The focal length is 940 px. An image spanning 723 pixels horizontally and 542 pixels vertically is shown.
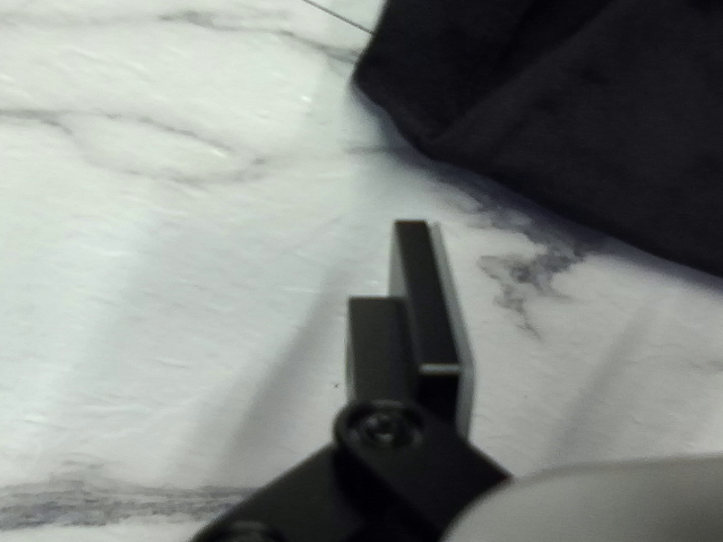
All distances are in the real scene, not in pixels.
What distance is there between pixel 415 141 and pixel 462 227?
35 mm

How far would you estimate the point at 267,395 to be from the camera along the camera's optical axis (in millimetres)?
249

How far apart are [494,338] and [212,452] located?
83 millimetres

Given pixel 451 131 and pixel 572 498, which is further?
pixel 451 131

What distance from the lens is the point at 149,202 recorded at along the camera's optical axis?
0.701ft

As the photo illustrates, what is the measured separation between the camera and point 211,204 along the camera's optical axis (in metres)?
0.22

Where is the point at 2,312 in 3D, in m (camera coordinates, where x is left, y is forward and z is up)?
(0.084, 0.216, -0.010)

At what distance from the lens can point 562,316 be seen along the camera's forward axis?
0.865 feet

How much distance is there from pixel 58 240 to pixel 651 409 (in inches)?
7.14

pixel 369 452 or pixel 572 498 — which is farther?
pixel 369 452

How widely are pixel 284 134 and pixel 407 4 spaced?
42mm

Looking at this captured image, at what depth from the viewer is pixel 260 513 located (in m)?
0.10

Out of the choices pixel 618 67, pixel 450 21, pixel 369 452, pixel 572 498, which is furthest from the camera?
pixel 618 67

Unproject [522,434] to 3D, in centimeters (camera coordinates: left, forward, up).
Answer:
(-4.7, 28.1, -4.8)

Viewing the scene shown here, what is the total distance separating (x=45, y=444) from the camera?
0.778ft

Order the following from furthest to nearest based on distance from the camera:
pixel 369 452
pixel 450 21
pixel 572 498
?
pixel 450 21
pixel 369 452
pixel 572 498

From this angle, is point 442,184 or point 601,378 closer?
point 442,184

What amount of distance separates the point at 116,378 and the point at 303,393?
1.96 inches

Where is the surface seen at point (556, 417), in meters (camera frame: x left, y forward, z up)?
(-0.057, 0.281, -0.043)

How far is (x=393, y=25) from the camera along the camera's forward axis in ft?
0.64

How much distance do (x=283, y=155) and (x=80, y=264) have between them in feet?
0.18

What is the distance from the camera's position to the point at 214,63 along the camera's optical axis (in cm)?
20.2

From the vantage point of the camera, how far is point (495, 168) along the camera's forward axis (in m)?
0.22
